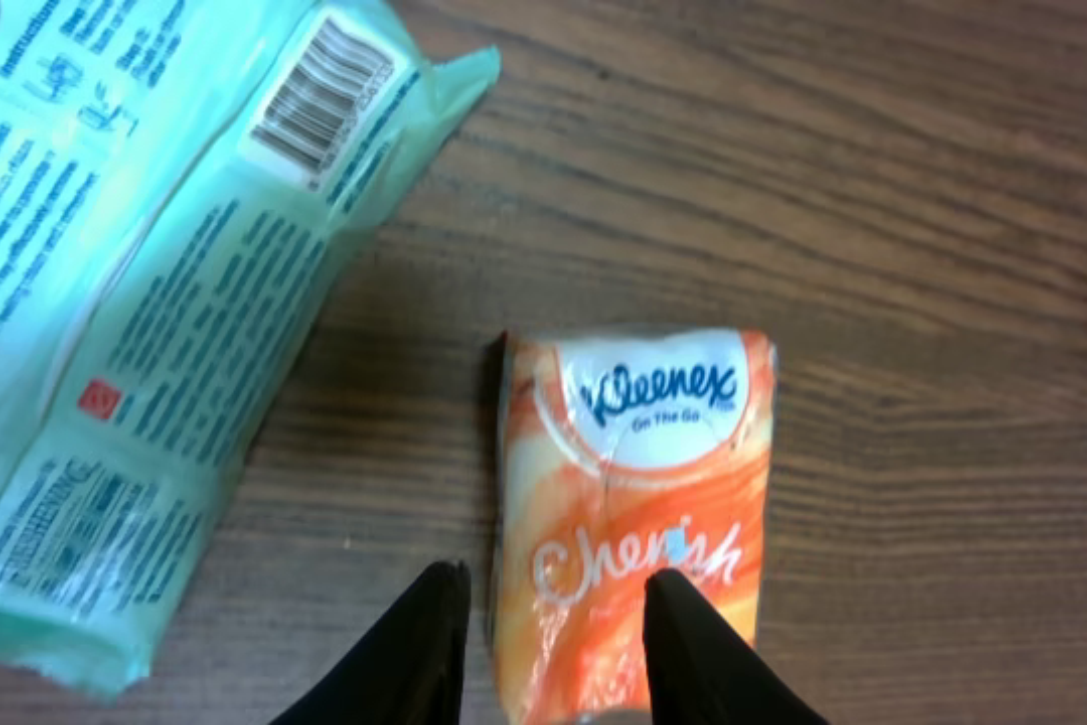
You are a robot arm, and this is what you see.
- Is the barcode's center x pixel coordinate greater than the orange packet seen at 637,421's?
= no
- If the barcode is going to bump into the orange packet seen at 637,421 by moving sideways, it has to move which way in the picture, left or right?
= right
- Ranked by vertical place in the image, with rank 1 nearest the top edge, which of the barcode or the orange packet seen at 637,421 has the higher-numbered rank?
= the orange packet
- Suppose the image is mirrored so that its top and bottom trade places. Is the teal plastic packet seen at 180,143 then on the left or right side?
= left
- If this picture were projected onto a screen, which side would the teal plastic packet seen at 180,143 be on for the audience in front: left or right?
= left
